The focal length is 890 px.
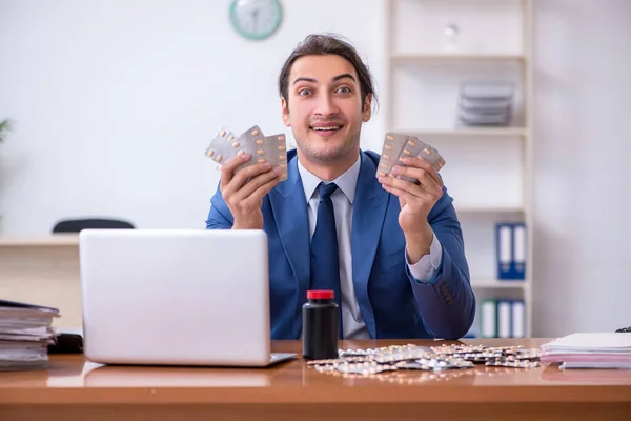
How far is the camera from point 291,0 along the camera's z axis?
16.0 feet

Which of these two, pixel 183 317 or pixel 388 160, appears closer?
pixel 183 317

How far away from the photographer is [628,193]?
487 cm

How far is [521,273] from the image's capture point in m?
4.62

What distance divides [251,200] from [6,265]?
216 cm

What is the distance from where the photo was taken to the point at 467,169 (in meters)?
4.85

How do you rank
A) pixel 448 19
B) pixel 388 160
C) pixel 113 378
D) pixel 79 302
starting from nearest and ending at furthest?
1. pixel 113 378
2. pixel 388 160
3. pixel 79 302
4. pixel 448 19

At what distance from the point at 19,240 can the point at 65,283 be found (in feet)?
0.83

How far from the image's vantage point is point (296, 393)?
45.8 inches

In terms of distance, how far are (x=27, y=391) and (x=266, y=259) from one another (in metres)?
0.38

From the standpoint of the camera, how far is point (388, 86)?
187 inches

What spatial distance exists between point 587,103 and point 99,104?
2.68 m

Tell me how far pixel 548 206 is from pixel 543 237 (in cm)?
17

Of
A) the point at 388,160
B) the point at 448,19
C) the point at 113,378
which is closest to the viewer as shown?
the point at 113,378

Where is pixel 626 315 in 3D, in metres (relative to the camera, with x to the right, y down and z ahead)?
(1.70, 0.57, 4.88)

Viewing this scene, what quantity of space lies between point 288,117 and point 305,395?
123 centimetres

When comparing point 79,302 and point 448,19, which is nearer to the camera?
point 79,302

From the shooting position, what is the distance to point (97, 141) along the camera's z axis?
495 centimetres

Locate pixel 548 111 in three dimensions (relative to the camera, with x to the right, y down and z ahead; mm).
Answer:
(1265, -540, 4855)

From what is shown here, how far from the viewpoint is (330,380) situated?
124 cm

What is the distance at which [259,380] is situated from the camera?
123 centimetres

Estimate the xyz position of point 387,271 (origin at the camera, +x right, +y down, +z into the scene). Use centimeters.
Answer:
(16, 14, 202)

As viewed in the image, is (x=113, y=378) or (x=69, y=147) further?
(x=69, y=147)
